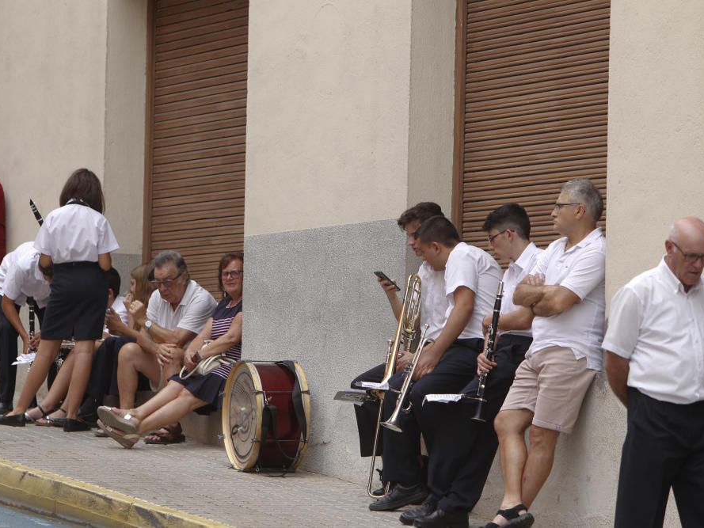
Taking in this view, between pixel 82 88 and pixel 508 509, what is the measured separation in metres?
9.98

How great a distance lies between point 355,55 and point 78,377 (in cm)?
378

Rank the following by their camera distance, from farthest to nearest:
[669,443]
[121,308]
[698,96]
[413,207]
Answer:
[121,308], [413,207], [698,96], [669,443]

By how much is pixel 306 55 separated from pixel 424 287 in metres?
3.00

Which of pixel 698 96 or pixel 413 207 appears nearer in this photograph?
pixel 698 96

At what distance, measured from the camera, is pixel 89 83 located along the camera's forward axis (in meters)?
20.0

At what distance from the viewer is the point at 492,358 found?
473 inches

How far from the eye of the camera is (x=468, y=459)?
40.2 ft

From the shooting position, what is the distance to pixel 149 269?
58.9 ft

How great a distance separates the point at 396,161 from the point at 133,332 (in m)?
3.72

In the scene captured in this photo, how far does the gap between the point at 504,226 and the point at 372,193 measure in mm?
2433

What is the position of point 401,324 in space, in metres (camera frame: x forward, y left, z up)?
(13.40, -0.30, -0.37)

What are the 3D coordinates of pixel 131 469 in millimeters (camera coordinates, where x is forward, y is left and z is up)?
(14467, 1464, -1359)

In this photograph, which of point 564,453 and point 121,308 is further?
point 121,308

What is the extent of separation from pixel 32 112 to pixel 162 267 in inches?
179

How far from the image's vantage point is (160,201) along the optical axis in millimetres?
19927

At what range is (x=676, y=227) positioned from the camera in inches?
364

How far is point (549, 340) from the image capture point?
11439 millimetres

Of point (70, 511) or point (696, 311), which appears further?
point (70, 511)

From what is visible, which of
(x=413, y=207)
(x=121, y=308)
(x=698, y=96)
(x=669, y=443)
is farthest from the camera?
(x=121, y=308)

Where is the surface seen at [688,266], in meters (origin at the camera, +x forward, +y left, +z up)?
(9.18, -1.41, -0.01)

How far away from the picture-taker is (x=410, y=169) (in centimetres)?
1442

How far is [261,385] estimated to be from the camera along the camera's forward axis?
48.4ft
